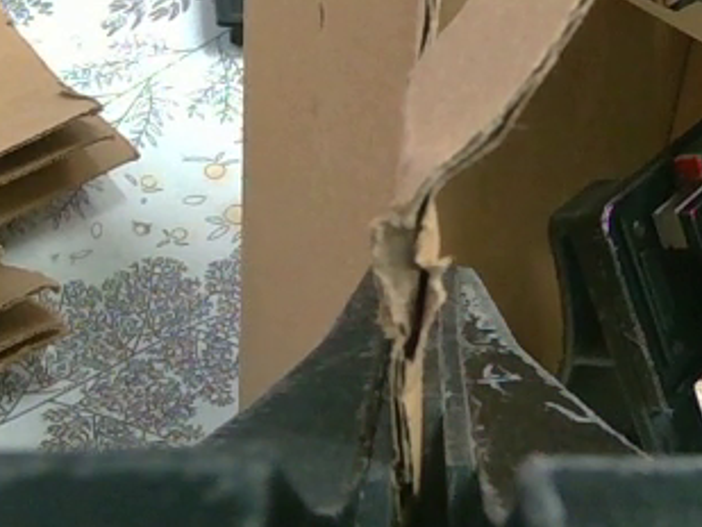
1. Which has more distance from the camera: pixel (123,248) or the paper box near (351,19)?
pixel (123,248)
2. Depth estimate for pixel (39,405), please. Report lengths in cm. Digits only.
32.5
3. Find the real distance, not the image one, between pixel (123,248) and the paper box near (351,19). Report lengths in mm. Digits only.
244
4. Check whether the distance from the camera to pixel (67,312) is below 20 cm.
nope
